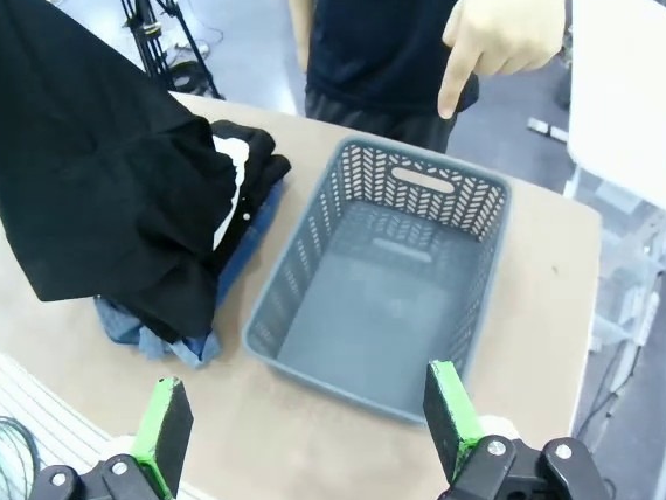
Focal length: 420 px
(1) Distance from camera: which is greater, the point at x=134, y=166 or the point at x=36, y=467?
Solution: the point at x=36, y=467
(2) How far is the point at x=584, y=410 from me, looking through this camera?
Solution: 127.3 cm
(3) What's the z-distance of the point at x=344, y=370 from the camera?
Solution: 50.7 cm
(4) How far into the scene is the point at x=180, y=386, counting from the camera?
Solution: 12.5 cm
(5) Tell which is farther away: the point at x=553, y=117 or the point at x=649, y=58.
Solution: the point at x=553, y=117
